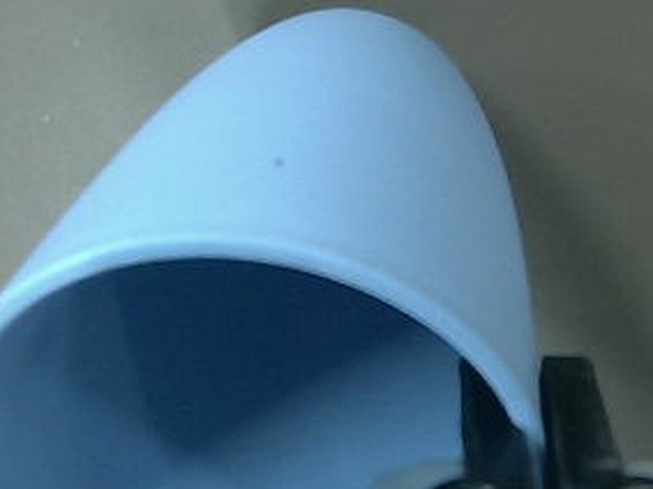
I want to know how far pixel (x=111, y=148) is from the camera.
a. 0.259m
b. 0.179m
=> a
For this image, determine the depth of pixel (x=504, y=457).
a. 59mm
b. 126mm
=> b
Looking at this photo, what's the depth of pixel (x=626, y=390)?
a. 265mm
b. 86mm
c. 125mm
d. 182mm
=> a
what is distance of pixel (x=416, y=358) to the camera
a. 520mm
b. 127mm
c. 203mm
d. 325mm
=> c
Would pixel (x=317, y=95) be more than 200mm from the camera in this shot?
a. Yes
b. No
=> b
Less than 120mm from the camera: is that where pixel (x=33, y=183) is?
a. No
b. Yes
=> a
